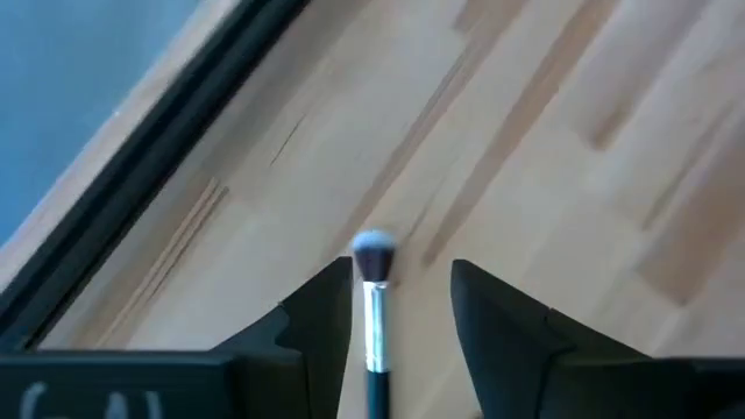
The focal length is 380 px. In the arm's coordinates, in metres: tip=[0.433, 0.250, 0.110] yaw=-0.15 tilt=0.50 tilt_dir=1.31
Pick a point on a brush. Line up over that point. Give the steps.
Brush: pixel (373, 305)
Where the gripper would land: (387, 274)
Offset right in the picture: about -0.007 m
Offset up in the picture: about -0.015 m
Picture right, in the arm's axes = (cos(yaw), sin(yaw)) = (cos(-0.15), sin(-0.15)) = (0.989, -0.149)
Picture up, in the arm's axes = (-sin(yaw), cos(yaw)) = (0.149, 0.989)
Move = offset right * picture right + offset up * picture up = -0.007 * (0.989, -0.149) + (-0.015) * (0.149, 0.989) = (-0.009, -0.014) m
Goal = tip + move = (0.433, 0.250) + (-0.009, -0.014) = (0.424, 0.236) m
Length of the move = sqrt((-0.009)^2 + (-0.014)^2) = 0.017 m
Lined up already (within 0.02 m)? 0.017 < 0.02, so yes
